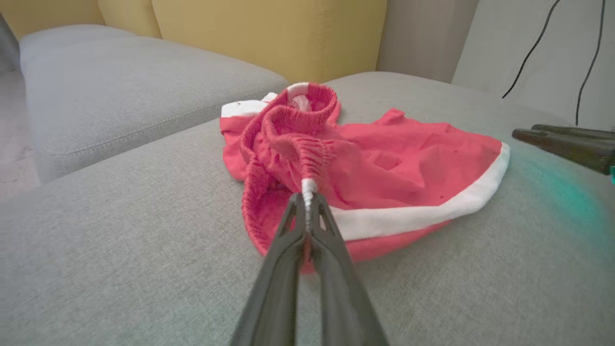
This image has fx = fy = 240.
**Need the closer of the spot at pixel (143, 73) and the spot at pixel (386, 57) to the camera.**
spot at pixel (143, 73)

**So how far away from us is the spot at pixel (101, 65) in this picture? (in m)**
0.597

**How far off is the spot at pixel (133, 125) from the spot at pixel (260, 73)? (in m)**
0.329

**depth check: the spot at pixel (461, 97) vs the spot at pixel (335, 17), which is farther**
spot at pixel (335, 17)

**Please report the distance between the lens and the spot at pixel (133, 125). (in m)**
0.406

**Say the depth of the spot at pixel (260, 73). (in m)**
0.608

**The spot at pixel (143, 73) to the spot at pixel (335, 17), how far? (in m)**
0.475

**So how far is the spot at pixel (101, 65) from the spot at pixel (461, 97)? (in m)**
0.863

